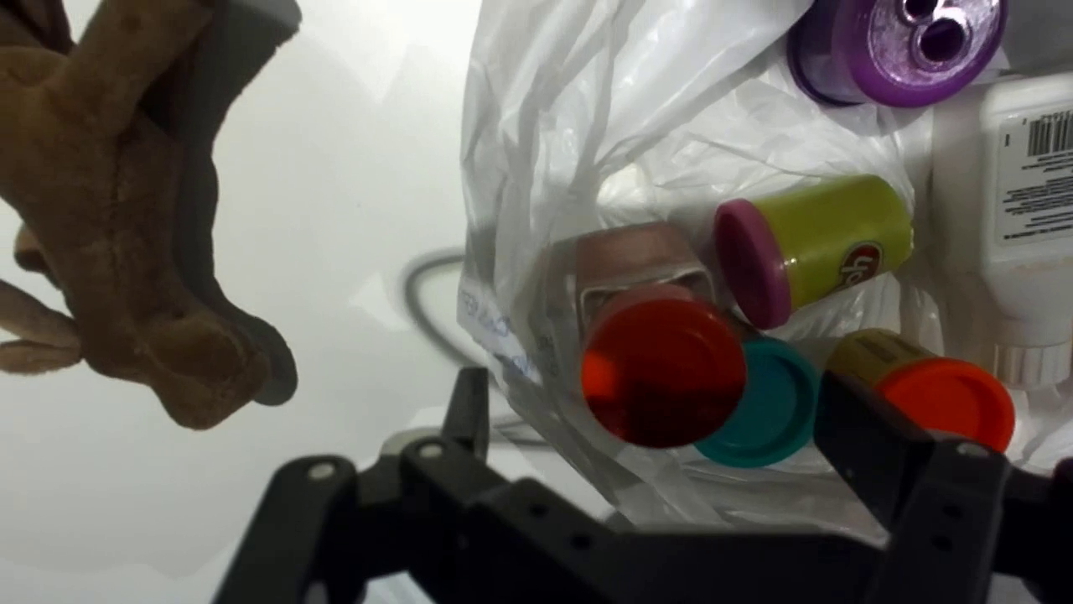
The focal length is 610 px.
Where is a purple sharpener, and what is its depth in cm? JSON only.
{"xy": [914, 46], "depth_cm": 17.8}
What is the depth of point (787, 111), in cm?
23.5
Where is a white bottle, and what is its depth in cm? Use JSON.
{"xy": [1026, 210], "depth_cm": 21.2}
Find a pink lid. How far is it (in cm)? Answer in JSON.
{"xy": [753, 264], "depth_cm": 22.0}
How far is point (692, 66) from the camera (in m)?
0.207
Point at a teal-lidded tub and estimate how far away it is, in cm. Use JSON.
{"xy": [758, 412], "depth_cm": 22.3}
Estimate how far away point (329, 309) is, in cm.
28.0
